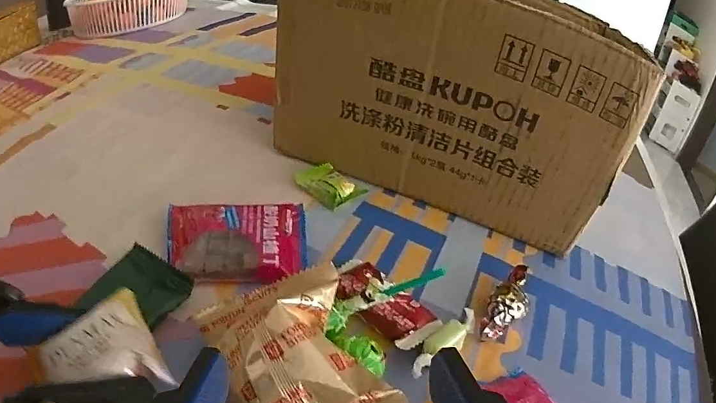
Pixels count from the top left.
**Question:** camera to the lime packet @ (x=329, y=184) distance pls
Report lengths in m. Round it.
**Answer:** About 0.26 metres.

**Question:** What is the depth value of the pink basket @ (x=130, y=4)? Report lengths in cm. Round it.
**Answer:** 51 centimetres or so.

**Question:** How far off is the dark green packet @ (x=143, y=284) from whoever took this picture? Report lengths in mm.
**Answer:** It's about 191 millimetres away.

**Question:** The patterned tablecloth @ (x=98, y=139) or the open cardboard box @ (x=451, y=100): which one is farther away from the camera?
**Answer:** The patterned tablecloth is more distant.

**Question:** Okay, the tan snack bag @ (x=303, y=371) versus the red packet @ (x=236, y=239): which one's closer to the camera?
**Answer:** the tan snack bag

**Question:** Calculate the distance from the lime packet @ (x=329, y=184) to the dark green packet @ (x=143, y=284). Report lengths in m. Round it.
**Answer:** I get 0.13 metres.

